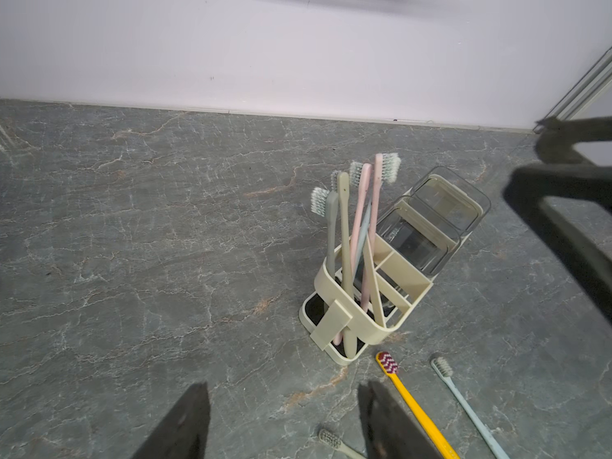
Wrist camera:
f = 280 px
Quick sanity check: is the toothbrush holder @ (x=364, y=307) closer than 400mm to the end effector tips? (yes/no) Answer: Yes.
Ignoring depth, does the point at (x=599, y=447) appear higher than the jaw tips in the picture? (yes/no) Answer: No.
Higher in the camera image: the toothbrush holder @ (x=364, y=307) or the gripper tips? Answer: The toothbrush holder @ (x=364, y=307).
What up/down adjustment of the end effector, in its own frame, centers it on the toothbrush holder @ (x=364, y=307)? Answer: 71mm down.
